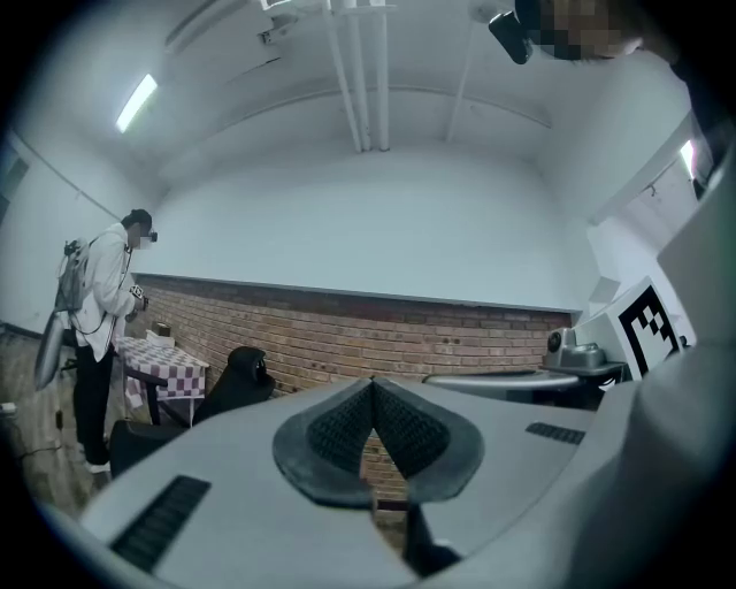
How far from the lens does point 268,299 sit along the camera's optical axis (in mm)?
1144

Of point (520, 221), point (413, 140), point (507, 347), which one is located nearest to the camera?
point (507, 347)

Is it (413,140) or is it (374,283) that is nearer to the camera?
(374,283)

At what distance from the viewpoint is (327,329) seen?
3.445 ft

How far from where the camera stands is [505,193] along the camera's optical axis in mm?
1096

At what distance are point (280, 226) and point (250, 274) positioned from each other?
16.18 inches

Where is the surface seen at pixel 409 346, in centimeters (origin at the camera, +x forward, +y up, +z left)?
(98.0, -32.5, -24.2)

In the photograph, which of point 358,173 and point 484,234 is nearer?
point 484,234

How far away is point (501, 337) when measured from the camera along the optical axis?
36.77 inches

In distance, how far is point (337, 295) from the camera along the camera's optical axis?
3.645 ft

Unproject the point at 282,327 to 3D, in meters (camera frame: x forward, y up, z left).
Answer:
(1.078, -0.239, 0.574)

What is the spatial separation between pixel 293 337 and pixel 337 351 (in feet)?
1.000

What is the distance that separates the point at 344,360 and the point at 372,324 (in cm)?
27.0

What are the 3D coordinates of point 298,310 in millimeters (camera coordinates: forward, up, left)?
(1103, -123, 465)

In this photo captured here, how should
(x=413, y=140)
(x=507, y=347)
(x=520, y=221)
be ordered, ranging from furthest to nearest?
(x=413, y=140), (x=520, y=221), (x=507, y=347)

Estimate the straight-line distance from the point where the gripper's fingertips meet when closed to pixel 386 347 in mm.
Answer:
928

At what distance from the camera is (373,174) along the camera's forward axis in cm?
123.2

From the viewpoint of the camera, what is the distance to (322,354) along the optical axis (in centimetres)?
100.7

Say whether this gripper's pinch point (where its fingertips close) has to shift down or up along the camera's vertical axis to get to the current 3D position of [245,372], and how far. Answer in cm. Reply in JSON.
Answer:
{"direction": "down", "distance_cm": 37.5}

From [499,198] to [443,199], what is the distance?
1.653 feet

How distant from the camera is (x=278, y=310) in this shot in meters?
1.116

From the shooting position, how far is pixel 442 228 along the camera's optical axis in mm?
1039

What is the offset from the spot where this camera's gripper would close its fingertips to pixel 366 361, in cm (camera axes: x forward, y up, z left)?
(86.5, -35.8, 2.2)

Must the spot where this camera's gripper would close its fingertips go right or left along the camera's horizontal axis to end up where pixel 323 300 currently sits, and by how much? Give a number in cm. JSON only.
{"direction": "left", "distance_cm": 30.0}

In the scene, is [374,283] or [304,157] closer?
[374,283]

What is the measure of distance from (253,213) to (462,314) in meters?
1.764

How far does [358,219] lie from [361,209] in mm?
83
